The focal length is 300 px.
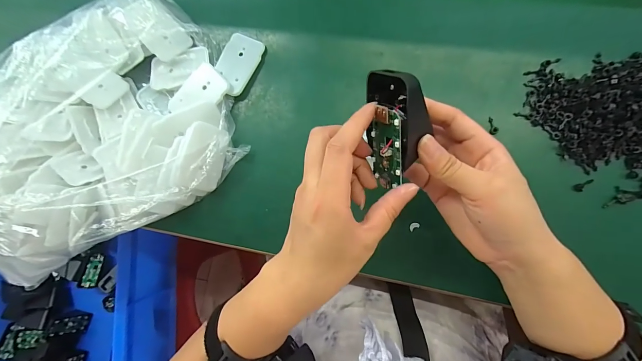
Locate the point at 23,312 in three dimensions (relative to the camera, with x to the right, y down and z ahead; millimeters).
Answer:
(-580, 258, 584)

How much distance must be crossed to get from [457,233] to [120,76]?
0.39m

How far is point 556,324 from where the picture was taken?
0.22 m

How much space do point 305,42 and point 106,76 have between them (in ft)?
0.73

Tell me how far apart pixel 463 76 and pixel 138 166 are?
0.34 metres

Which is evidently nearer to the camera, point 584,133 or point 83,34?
point 584,133

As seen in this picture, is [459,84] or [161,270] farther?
[161,270]

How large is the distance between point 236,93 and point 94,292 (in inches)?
21.17

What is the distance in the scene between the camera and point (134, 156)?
0.30 meters

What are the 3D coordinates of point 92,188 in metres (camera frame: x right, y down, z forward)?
(-0.233, 0.009, 0.305)

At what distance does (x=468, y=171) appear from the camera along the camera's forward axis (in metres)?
0.20

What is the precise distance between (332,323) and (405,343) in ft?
0.26

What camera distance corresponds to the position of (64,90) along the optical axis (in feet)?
1.05

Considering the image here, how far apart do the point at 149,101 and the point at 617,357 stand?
0.47 metres

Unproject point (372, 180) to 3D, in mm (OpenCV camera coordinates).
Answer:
(42, 0, 245)

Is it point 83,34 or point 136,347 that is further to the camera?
point 136,347

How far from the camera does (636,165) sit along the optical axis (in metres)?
0.27

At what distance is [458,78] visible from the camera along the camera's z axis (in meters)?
0.30

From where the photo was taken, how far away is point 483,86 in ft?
0.98

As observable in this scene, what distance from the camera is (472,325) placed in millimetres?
341

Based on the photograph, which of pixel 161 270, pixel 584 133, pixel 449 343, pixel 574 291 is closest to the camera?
pixel 574 291

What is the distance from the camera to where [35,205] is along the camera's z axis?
0.29 m

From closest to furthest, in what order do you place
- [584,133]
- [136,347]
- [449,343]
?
[584,133], [449,343], [136,347]
